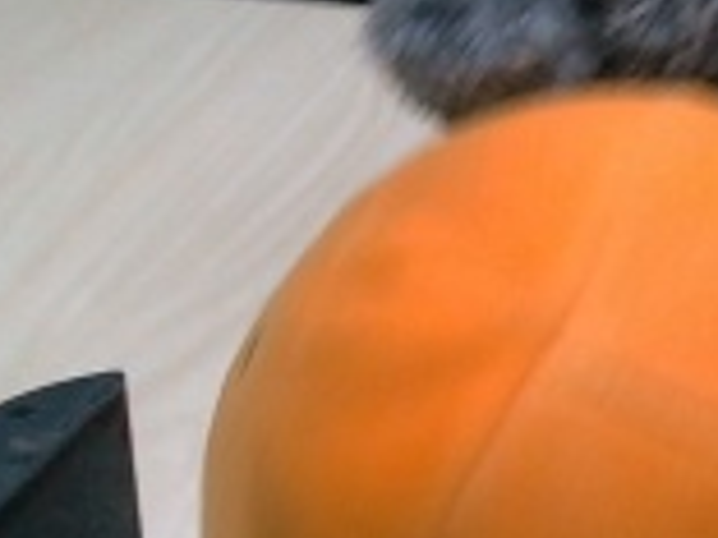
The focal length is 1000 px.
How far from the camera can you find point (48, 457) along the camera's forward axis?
0.081 meters

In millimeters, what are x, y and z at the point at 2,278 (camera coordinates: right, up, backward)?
(-112, -4, -329)

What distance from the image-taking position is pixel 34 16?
1.690 feet

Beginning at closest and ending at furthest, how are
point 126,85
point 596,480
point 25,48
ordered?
point 596,480 → point 126,85 → point 25,48

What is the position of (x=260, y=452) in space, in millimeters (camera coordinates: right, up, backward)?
(-9, -18, -96)

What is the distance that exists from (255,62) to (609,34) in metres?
0.323

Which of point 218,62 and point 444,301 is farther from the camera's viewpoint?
point 218,62

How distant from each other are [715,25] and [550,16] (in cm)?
2.3

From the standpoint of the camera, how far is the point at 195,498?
0.244 m

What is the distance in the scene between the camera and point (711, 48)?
139 mm

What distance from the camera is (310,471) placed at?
0.338ft

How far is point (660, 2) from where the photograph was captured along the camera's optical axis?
5.44 inches

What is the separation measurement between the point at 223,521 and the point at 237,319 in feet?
0.663

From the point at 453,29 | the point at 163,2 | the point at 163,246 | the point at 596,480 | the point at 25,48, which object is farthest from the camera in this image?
the point at 163,2

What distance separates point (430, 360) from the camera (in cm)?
10.1

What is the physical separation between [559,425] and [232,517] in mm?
36

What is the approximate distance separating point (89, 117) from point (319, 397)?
0.346 metres

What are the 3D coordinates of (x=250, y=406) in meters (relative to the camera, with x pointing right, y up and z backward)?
(-0.011, -0.014, -0.101)

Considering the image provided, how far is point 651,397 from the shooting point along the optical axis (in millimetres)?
80

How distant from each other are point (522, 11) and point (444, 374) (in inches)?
2.69

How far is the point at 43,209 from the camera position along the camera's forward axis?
361 millimetres

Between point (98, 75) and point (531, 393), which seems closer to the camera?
point (531, 393)

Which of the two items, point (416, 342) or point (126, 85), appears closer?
point (416, 342)
